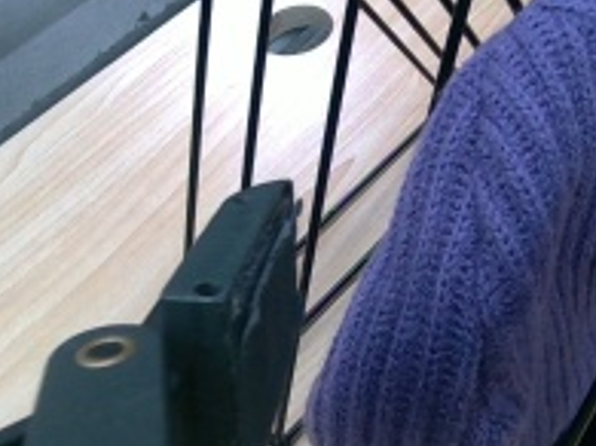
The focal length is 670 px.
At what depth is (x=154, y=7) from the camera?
147.8 cm

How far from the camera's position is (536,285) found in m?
0.12

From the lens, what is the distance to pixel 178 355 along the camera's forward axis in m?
0.08

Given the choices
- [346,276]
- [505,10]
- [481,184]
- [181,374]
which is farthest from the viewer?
[505,10]

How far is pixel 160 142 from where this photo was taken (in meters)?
0.39

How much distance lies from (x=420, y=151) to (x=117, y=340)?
0.08m

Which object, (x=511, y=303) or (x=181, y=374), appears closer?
(x=181, y=374)

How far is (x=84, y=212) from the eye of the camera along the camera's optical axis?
0.37 metres

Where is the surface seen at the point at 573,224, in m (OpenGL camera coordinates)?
(0.056, 0.000, -0.129)

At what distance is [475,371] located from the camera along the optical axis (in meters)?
0.12

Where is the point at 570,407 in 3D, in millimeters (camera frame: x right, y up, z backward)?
(70, -48, -166)

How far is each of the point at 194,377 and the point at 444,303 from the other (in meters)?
0.06

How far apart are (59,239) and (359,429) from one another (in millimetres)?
266

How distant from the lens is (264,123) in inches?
14.97

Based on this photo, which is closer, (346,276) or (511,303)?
(511,303)

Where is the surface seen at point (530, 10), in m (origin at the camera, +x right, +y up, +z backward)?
(0.047, 0.043, -0.128)

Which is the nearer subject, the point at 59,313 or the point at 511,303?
the point at 511,303

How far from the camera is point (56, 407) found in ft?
0.21

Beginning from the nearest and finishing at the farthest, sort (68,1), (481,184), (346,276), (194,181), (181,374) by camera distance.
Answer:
(181,374) < (481,184) < (194,181) < (346,276) < (68,1)

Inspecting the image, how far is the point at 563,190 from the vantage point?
0.404 ft

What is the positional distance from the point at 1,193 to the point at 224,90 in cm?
13.7

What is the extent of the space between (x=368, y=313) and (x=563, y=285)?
0.04m

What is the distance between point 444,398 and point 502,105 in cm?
5.7
